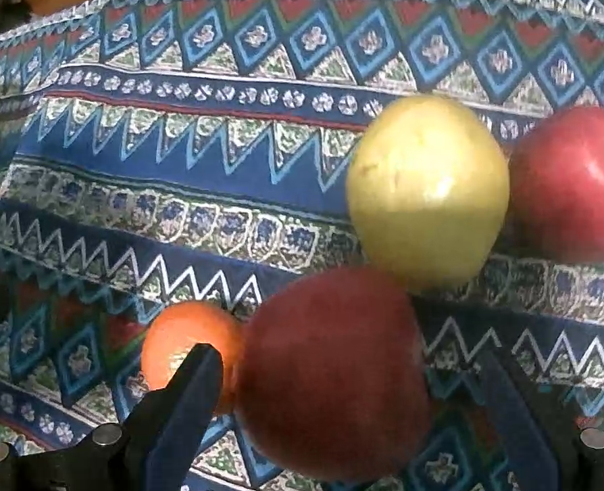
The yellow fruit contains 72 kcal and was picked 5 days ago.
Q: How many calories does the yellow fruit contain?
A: The yellow fruit contains 72 kcal.
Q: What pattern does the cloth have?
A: It has bands of zigzags, diamonds and small flower shapes.
Q: in the picture how much farther away the surface at (530,356) is than the spot at (428,191)
A: 1 inch.
Q: Depth to the surface at (285,298), please.
A: 5 inches.
Q: which one closer to camera, the surface at (75,166) or the surface at (447,210)?
A: The surface at (447,210).
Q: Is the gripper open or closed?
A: It is open
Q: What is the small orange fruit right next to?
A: A large dark red fruit
